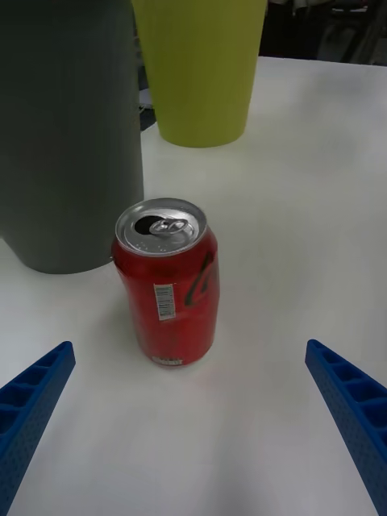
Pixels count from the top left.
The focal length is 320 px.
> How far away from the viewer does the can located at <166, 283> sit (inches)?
approximately 7.0 inches
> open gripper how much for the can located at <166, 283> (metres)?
approximately 0.060 metres
